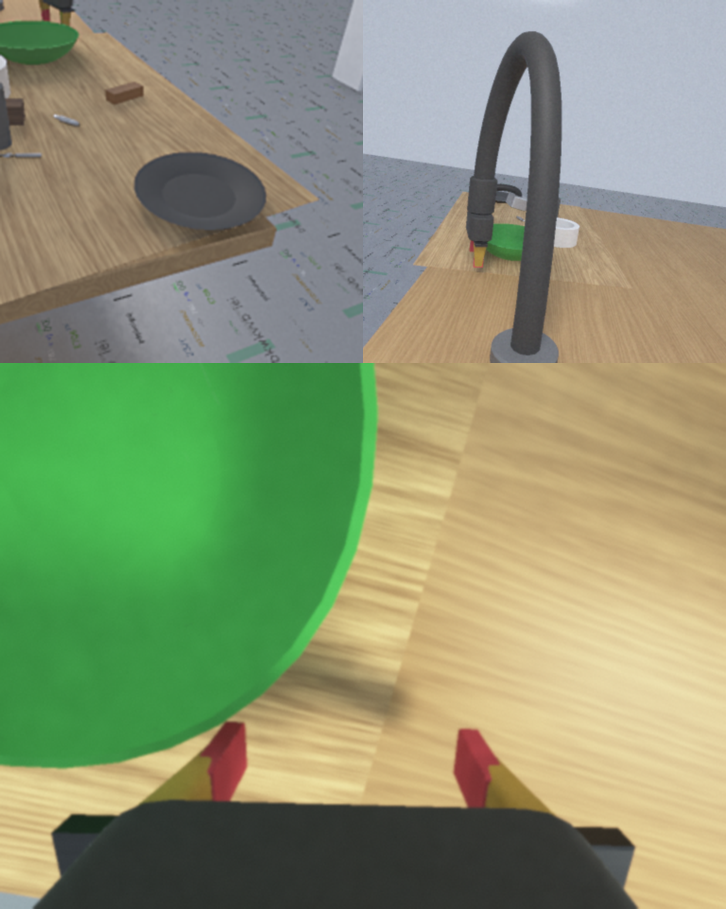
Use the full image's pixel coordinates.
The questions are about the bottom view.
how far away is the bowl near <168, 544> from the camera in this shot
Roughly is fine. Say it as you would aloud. Twelve centimetres.
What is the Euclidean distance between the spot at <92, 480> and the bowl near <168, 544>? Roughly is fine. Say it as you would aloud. Three centimetres.
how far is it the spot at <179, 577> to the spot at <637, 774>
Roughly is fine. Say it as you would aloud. Twenty centimetres.
